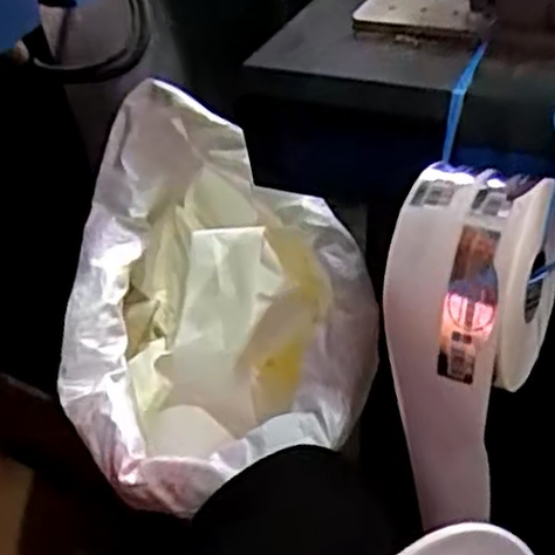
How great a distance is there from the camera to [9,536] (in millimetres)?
1028

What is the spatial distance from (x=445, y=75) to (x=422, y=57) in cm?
3.1

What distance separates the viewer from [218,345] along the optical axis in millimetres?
781

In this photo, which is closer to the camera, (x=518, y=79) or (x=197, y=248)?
(x=518, y=79)

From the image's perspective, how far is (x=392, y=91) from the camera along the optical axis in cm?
56.4

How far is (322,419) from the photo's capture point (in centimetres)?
71.7

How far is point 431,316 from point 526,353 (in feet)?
0.237

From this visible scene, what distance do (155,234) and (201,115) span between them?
13.3 centimetres

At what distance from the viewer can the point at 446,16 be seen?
0.598 m

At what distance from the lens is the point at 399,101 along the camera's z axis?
22.29 inches

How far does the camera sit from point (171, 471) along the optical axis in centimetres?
69.8

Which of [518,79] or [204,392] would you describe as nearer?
[518,79]

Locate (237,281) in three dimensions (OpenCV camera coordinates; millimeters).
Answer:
(-36, 3, 810)

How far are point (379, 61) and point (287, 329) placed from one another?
293mm

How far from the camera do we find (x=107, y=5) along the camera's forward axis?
1055 millimetres

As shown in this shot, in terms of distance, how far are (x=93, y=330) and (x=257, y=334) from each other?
0.147 m

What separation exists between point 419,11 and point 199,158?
0.369 meters

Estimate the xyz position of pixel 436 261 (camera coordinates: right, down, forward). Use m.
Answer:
(0.087, -0.009, 0.473)

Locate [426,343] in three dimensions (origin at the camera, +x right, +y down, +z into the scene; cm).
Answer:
(8.4, 3.7, 48.7)

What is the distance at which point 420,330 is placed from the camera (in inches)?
19.14
